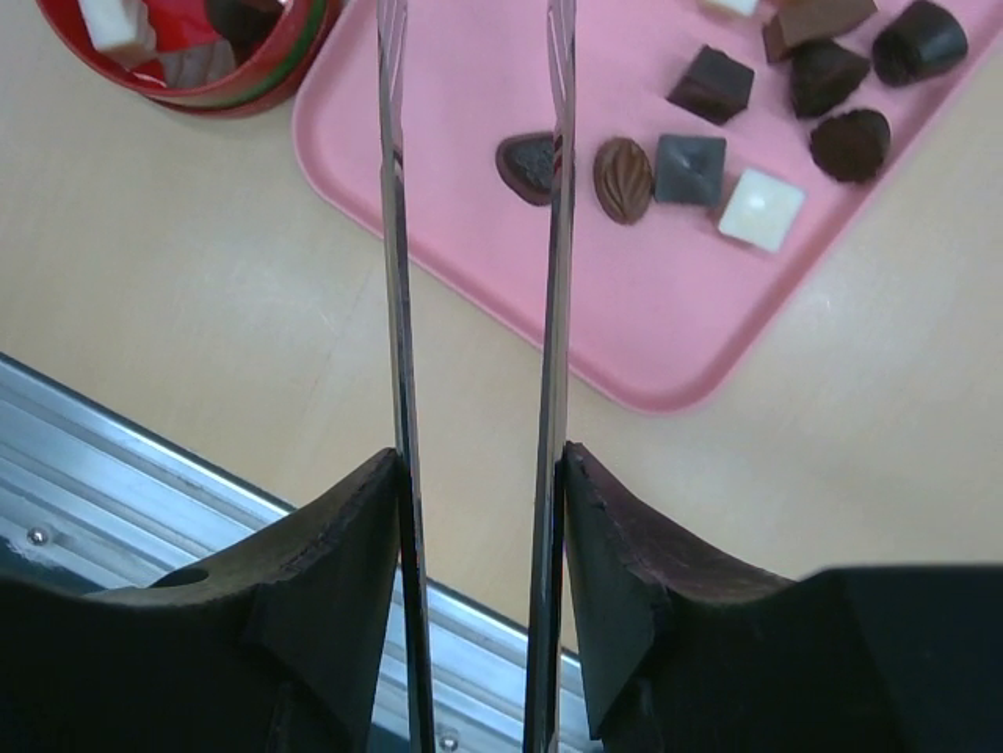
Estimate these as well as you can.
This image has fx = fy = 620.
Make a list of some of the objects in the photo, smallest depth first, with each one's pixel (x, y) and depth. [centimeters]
1. dark brown chocolate: [925, 41], 22.3 cm
2. dark brown chocolate: [825, 74], 23.2 cm
3. dark square chocolate: [715, 87], 23.3 cm
4. dark brown chocolate: [853, 146], 23.9 cm
5. white cube chocolate: [119, 30], 24.0 cm
6. red round container: [276, 69], 24.1 cm
7. dark square chocolate: [688, 170], 24.5 cm
8. white cube chocolate: [762, 209], 24.8 cm
9. brown oval chocolate: [622, 171], 24.9 cm
10. dark brown chocolate: [524, 163], 25.0 cm
11. pink tray: [663, 308], 27.4 cm

